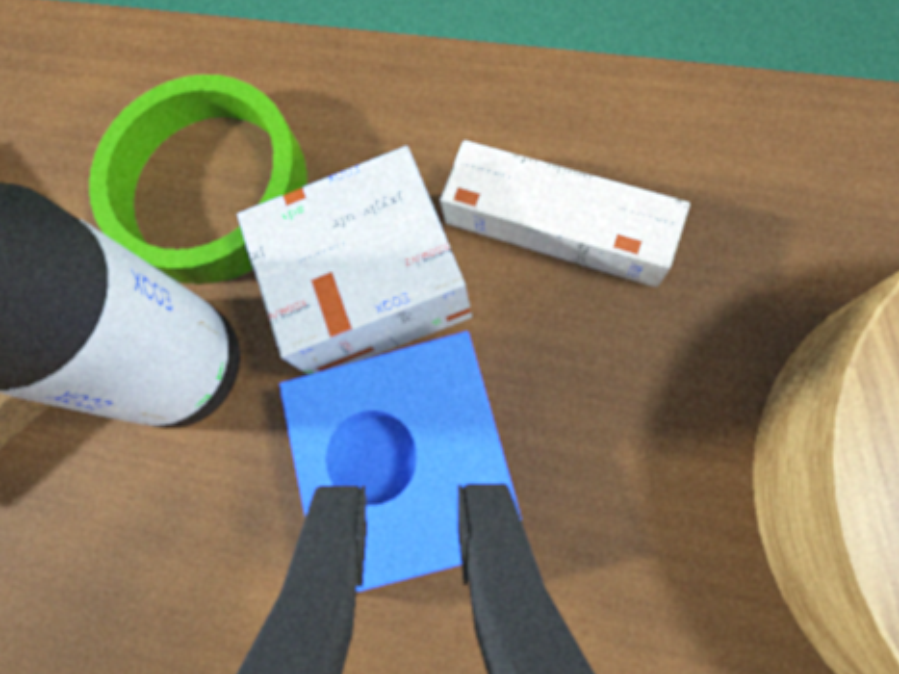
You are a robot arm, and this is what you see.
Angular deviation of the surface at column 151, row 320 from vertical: 0°
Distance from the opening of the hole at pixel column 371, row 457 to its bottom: 1.8 cm
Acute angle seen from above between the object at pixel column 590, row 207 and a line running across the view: 20°
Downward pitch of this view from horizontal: 76°
